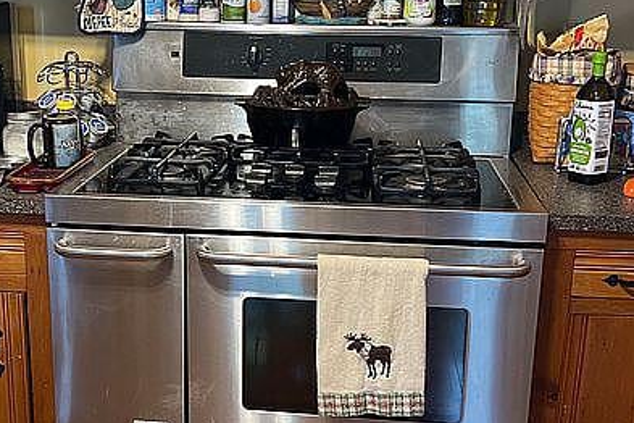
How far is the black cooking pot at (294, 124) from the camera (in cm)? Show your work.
Edges: (246, 121), (354, 128)
Physical size ≈ 24.6 cm
Apparent size = √((354 − 246)² + (128 − 121)²) = 108 px
Focal length ≈ 990 px
Depth = focal length × physical size / apparent size = 990 × 24.6 / 108 = 225.5 cm
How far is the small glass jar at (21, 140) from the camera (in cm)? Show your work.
Edges: (21, 112), (21, 163)
Physical size ≈ 12.4 cm
Apparent size = 163 − 112 = 51 px
Depth = focal length × physical size / apparent size = 990 × 12.4 / 51 = 240.7 cm
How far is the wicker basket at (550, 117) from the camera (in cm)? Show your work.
Edges: (553, 83), (546, 164)
Physical size ≈ 19.2 cm
Apparent size = √((553 − 546)² + (164 − 83)²) = 81 px
Depth = focal length × physical size / apparent size = 990 × 19.2 / 81 = 234.7 cm
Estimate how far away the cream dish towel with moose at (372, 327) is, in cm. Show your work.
Edges: (372, 256), (372, 417)
Physical size ≈ 32.0 cm
Apparent size = 417 − 256 = 161 px
Depth = focal length × physical size / apparent size = 990 × 32.0 / 161 = 196.8 cm
